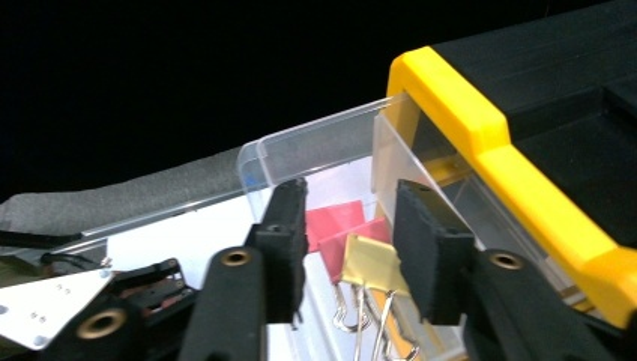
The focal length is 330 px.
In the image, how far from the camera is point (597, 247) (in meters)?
0.10

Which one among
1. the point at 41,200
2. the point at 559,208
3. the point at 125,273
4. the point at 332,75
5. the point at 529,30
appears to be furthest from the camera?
the point at 41,200

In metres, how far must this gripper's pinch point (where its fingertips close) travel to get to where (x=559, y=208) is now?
0.07

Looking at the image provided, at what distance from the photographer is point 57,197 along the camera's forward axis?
1285 millimetres

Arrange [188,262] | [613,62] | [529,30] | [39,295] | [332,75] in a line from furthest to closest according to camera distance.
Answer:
[332,75]
[188,262]
[39,295]
[529,30]
[613,62]

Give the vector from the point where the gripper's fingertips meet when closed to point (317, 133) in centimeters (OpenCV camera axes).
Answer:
(-0.9, -3.1, 5.5)

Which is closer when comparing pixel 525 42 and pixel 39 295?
pixel 525 42

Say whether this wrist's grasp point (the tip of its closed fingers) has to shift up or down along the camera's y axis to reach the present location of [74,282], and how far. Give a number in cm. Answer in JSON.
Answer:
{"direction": "down", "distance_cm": 6.8}

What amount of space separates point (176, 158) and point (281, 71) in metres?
0.53

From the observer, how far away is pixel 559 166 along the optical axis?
0.407ft

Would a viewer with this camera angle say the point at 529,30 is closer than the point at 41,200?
Yes

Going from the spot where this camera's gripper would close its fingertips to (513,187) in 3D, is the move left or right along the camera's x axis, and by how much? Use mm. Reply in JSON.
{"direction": "right", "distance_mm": 64}

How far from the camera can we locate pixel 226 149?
1.29m

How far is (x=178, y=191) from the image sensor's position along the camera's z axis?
126.9 centimetres

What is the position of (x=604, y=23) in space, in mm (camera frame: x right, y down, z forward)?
(149, -82, 169)

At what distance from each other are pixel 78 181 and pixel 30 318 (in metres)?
1.15

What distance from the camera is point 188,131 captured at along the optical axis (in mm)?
1151

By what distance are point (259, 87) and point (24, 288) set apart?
3.103ft

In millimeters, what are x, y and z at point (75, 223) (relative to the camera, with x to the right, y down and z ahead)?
(-915, 162, 1223)

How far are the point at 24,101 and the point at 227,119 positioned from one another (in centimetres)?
55.1

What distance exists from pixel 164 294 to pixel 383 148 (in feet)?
0.80

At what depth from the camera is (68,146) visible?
103.7 cm

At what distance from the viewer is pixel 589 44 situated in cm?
15.8

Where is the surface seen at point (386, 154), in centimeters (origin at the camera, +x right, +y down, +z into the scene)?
(3.9, -1.5, 18.6)

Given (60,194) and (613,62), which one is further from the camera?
(60,194)

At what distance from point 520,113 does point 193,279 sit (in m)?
0.41

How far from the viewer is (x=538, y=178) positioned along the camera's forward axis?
12.1cm
